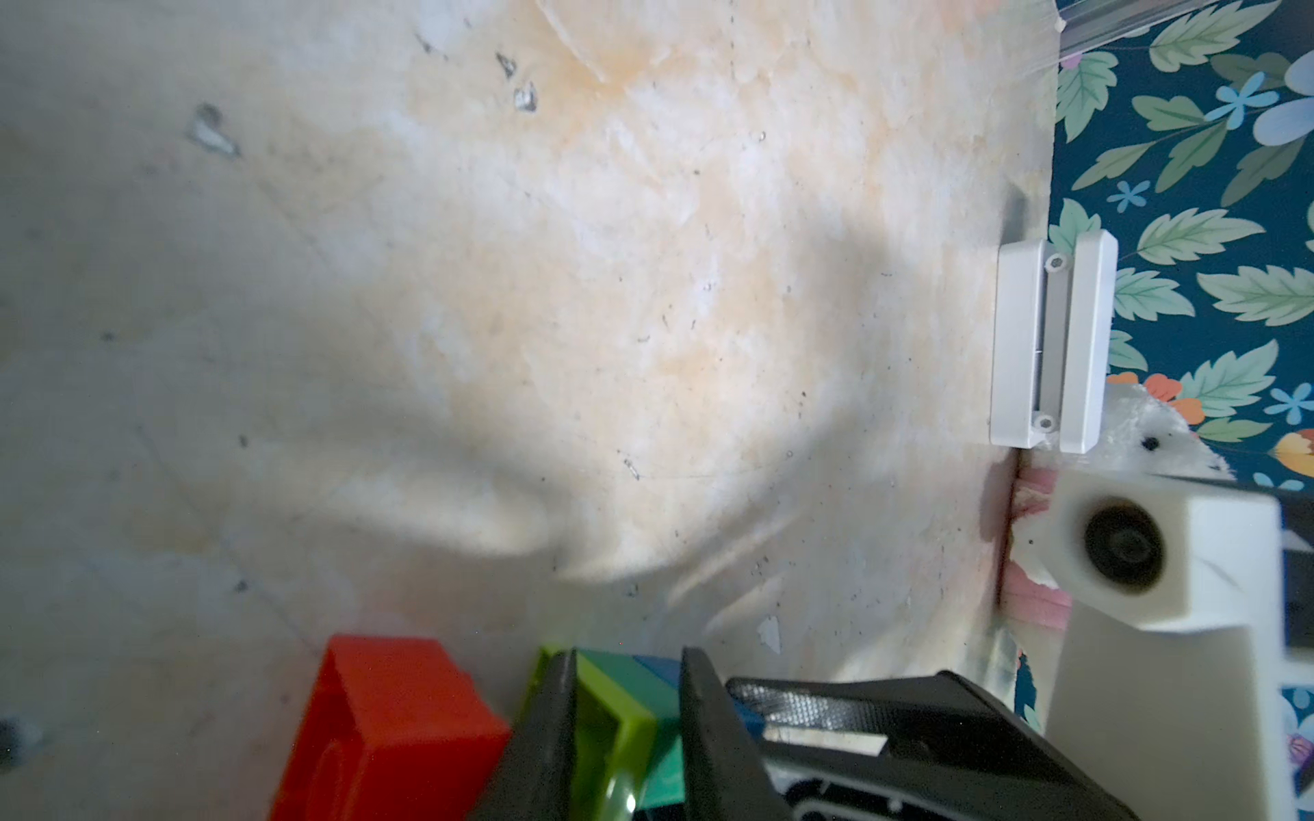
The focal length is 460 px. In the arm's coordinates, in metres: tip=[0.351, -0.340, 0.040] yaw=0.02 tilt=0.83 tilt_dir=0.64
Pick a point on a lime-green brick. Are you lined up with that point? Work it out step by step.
Lime-green brick: at (625, 718)
Going straight down, the gripper lands at: (605, 653)
Gap right in the image ~ -0.008 m, after correcting for the viewing angle (in raw pixels, the point is right of the landing spot)
Gap up in the image ~ -0.003 m
Image right, in the arm's axes = (cos(yaw), sin(yaw)) = (cos(0.02), sin(0.02)) = (1.000, 0.020)
Image up, in the arm's axes = (-sin(yaw), cos(yaw)) = (-0.020, 1.000)
Move = gap right * image right + gap up * image up = -0.008 * (1.000, 0.020) + (-0.003) * (-0.020, 1.000) = (-0.008, -0.003) m
Target = tip + move = (0.351, -0.340) + (-0.008, -0.003) = (0.343, -0.343) m
Distance to move = sqrt((-0.008)**2 + (-0.003)**2) = 0.009 m
Lined up (within 0.02 m)? 0.009 < 0.02, so yes
